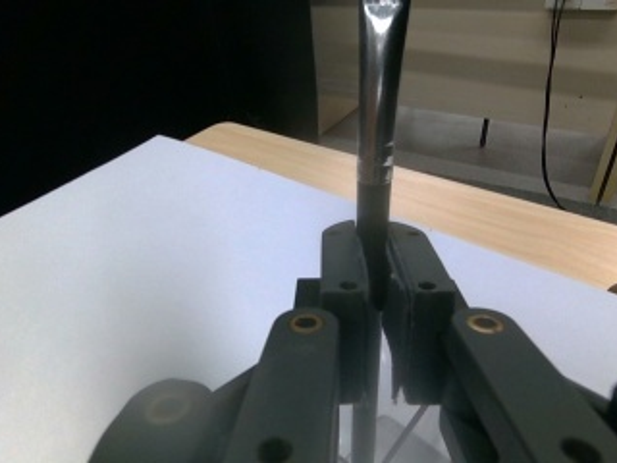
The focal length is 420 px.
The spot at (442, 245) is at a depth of 32 cm.
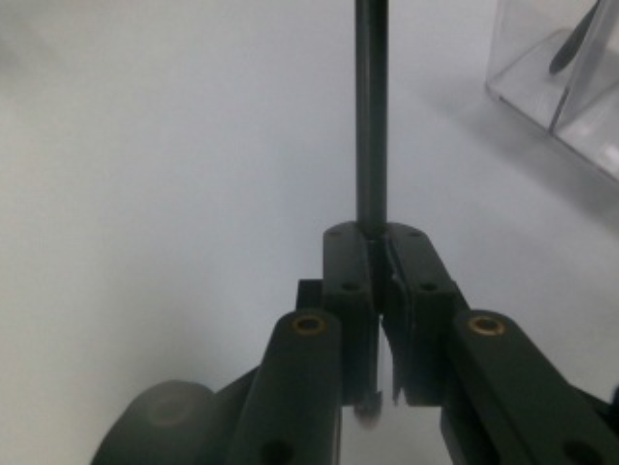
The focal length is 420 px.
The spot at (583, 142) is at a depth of 17 cm.
